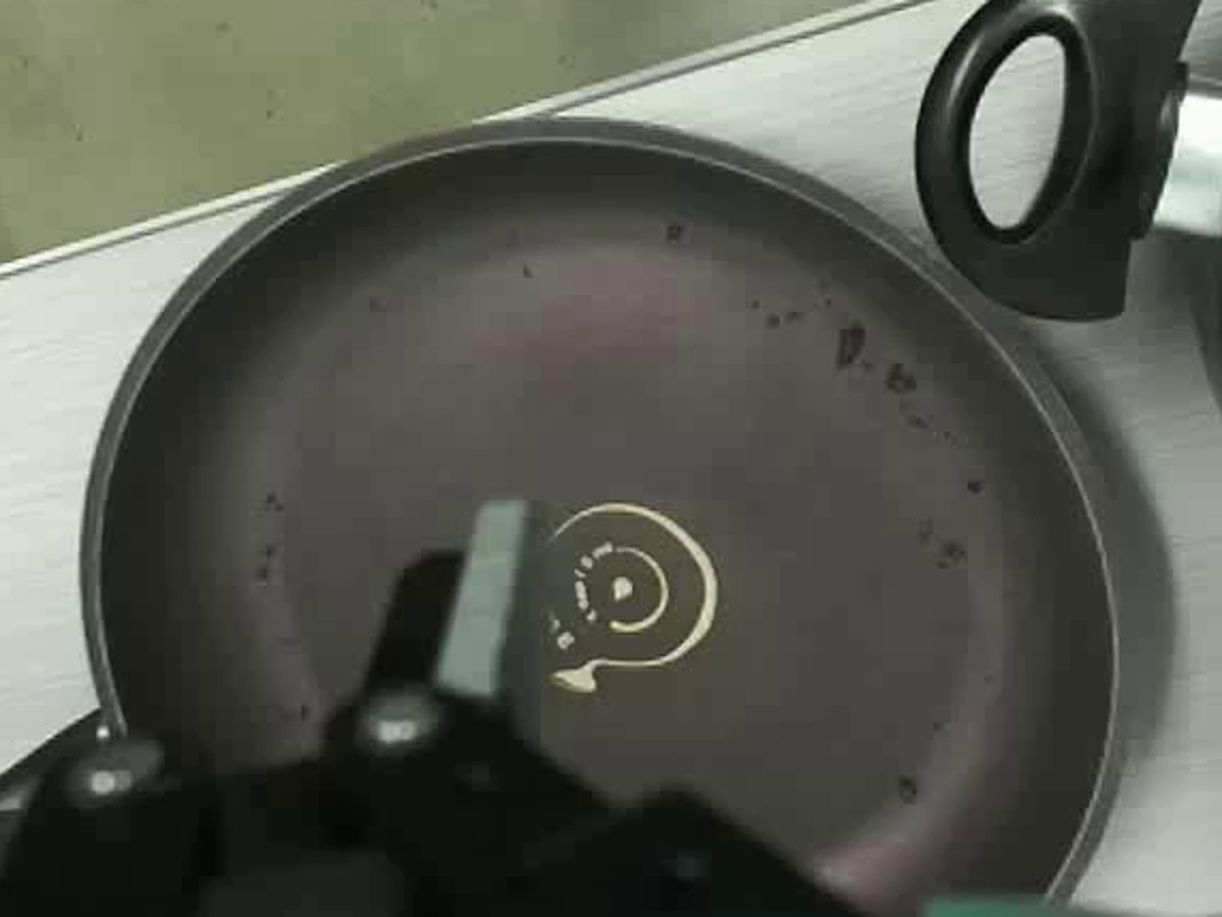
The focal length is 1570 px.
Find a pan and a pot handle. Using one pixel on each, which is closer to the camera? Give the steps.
Pan: at (567, 313), depth ≈ 49.2 cm
Pot handle: at (1109, 3), depth ≈ 33.6 cm
Comparison: 33.6 < 49.2
Closer: pot handle
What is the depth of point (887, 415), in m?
0.484
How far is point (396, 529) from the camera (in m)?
0.526
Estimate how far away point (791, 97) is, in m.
0.462
